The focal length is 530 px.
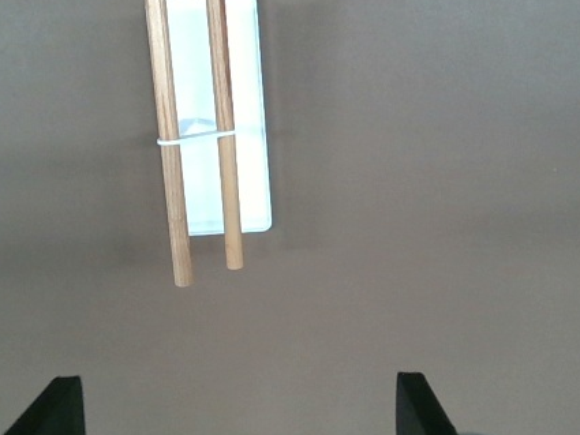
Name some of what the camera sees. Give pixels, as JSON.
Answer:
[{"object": "thin white stand", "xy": [193, 138]}, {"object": "rack", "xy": [210, 117]}]

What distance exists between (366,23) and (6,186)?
400 mm

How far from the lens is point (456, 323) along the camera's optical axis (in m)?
0.601

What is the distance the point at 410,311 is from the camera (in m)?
0.594

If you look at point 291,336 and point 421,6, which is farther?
point 291,336

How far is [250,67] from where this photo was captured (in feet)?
1.661

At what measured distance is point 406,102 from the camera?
0.527 m

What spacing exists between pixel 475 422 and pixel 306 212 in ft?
1.076

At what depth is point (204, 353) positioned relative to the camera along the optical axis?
0.600 metres

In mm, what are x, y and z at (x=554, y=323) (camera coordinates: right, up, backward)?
(296, -119, -605)

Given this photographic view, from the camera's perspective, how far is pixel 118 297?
1.891ft

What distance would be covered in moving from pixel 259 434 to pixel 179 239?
12.64 inches

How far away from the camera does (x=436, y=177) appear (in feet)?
1.806

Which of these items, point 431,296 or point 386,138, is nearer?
point 386,138

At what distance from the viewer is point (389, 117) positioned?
530 mm

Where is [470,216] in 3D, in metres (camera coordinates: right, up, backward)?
(0.190, 0.002, -0.564)

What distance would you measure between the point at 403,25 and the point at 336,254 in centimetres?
24.3

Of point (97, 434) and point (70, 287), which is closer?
point (70, 287)
